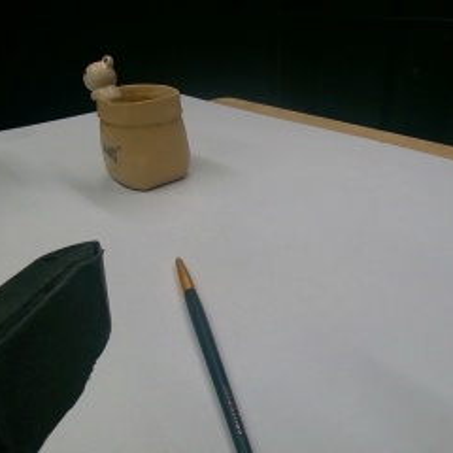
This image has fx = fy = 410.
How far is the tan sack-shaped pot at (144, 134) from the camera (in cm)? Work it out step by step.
Physical size ≈ 7.2 cm
Edges: (100, 130), (182, 109)
Size in pixels = sqrt((182 - 100)^2 + (130 - 109)^2) = 85 px
Depth = focal length * physical size / size in pixels = 410 * 7.2 / 85 = 34.7 cm
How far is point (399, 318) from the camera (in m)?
0.217
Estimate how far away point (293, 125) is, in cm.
53.0
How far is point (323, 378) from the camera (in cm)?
18.4
